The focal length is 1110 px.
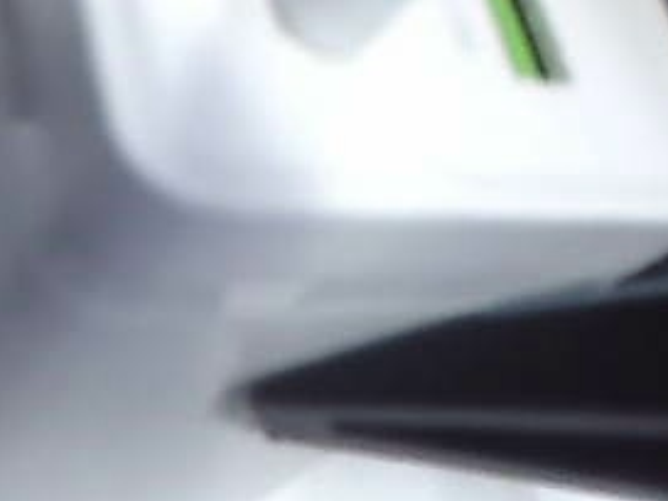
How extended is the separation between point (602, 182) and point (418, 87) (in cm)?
1.1

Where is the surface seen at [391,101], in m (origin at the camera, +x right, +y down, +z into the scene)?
(0.003, -0.007, 0.056)

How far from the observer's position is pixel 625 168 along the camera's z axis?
0.061 m

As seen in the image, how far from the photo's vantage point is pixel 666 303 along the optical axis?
6.6 cm

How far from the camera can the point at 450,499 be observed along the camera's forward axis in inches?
5.73

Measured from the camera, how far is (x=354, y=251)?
5.7cm

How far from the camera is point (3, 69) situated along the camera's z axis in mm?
63

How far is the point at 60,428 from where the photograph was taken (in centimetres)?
7.7

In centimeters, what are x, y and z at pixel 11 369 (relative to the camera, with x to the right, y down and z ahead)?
(-2.0, 0.7, 6.8)

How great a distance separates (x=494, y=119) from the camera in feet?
0.193

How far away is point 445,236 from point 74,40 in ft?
0.069

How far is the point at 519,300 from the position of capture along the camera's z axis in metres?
0.070

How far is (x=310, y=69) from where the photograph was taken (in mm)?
55

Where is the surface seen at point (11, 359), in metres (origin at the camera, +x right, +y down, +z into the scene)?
(-0.020, 0.007, 0.067)
